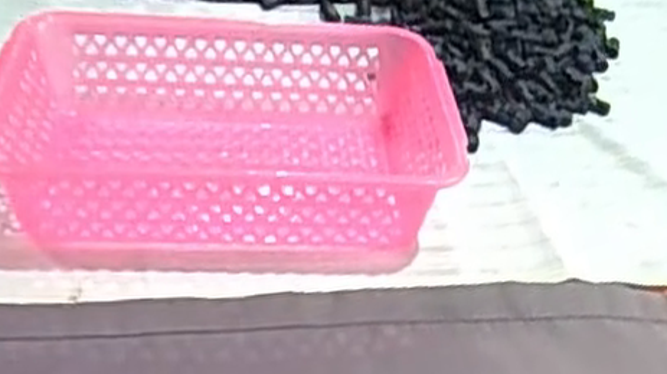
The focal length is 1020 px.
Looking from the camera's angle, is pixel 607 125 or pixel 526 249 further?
pixel 607 125

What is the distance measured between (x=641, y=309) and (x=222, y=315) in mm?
268

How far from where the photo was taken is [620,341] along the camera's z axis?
62.8 centimetres

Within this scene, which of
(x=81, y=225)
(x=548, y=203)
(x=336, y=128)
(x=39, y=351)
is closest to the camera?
(x=39, y=351)

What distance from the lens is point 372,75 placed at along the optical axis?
0.810 m

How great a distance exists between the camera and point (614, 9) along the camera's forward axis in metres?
1.067

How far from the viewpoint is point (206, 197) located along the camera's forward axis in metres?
0.640

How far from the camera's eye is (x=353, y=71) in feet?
2.649

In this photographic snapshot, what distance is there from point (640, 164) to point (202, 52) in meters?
0.358

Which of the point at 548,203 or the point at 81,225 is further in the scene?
the point at 548,203

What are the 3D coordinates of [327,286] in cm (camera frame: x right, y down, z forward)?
(-0.4, 6.4, 65.9)

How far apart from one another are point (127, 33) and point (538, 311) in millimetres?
375

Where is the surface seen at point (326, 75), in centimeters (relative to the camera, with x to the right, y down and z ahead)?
(-0.6, -8.9, 81.2)

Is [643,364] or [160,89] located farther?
[160,89]

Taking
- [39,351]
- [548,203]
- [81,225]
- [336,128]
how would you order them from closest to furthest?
[39,351] < [81,225] < [548,203] < [336,128]

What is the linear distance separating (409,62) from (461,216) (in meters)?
0.124

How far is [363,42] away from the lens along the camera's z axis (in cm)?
79.9

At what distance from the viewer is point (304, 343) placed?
0.609 m

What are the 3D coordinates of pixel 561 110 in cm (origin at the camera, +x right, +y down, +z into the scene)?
(19.4, -6.6, 86.5)

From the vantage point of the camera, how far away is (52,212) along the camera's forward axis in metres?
0.642

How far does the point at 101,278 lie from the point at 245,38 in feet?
0.794

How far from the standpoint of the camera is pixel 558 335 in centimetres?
62.9

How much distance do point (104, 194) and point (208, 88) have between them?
20.8 cm
